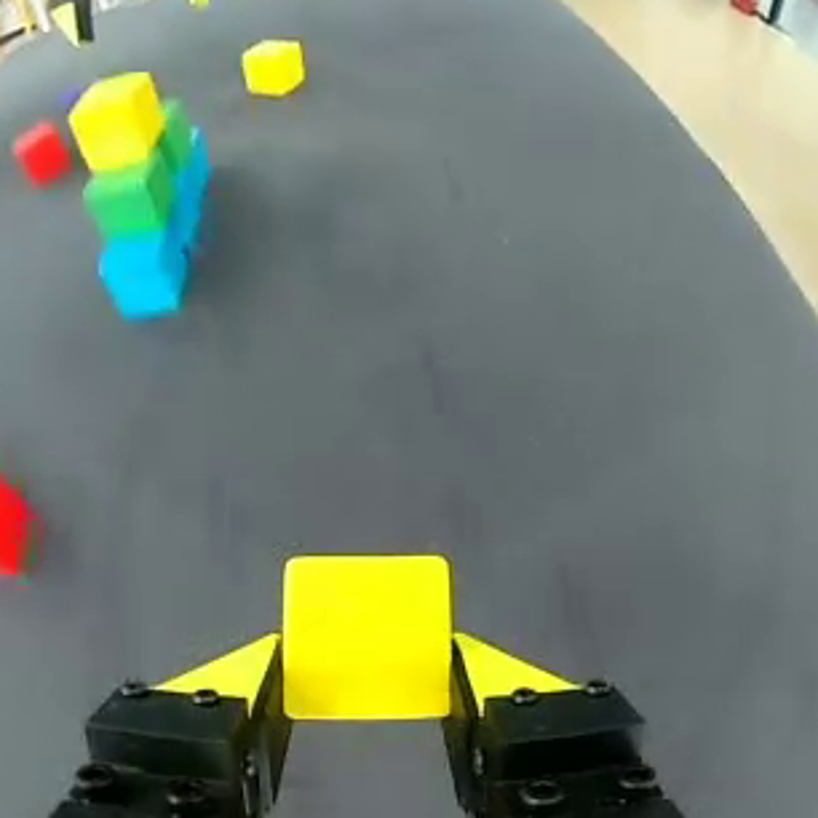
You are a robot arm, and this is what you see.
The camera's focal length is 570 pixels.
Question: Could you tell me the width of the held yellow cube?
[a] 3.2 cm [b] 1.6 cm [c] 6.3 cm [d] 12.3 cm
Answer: a

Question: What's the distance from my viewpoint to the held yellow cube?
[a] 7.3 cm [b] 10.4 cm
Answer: b

